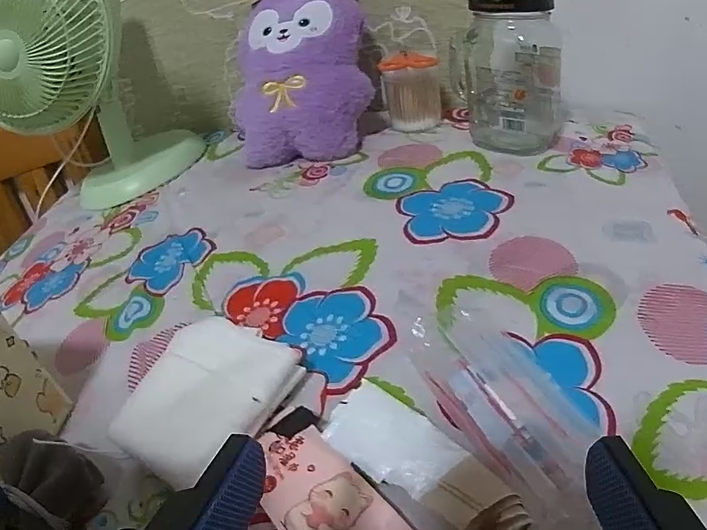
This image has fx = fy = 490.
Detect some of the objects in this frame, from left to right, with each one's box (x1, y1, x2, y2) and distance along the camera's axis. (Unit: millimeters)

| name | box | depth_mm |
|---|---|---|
| white tissue pack | [108, 318, 304, 489] | 211 |
| cotton swab container | [378, 51, 442, 132] | 432 |
| clear plastic bag | [399, 294, 598, 520] | 180 |

